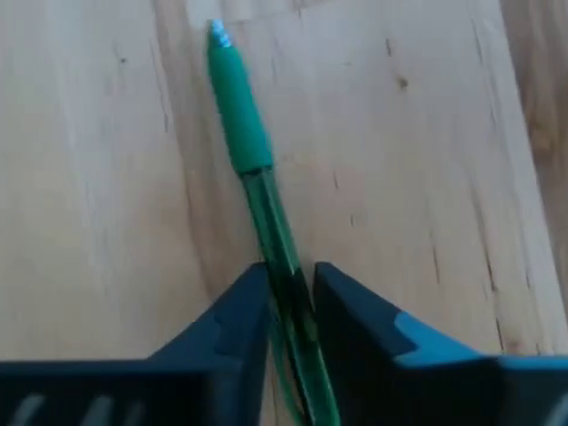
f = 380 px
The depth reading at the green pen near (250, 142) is 3.9 inches.
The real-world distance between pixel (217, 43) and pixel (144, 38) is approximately 0.9 inches.
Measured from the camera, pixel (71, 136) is 4.2 inches away.
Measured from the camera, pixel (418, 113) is 4.1 inches away.
